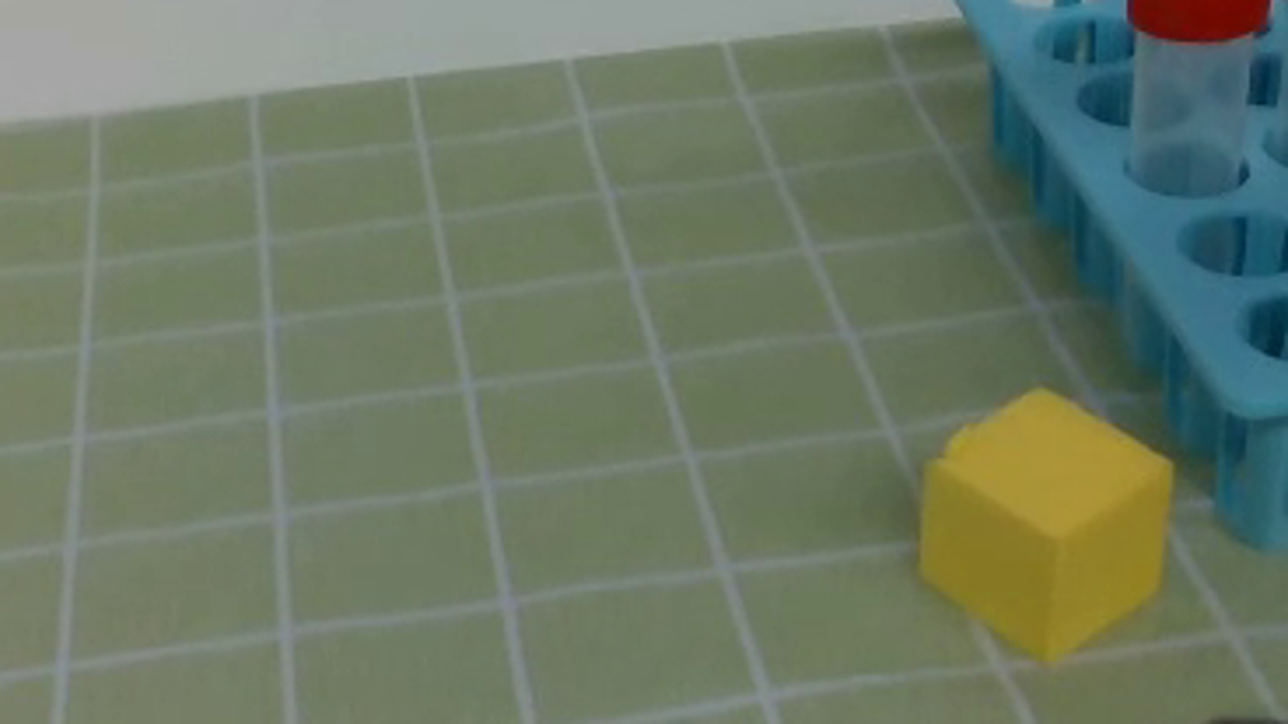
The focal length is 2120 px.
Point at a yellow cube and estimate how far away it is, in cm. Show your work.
Location: (1044, 501)
Opposite edges: (946, 455), (1153, 592)
Apparent size = √((1153 - 946)² + (592 - 455)²) = 248 px
Actual size ≈ 5.5 cm
Distance = focal length · actual size / apparent size = 2120 · 5.5 / 248 = 47.0 cm
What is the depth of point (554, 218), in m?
0.61
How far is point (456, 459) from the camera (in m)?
0.52
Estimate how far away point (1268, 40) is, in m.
0.53
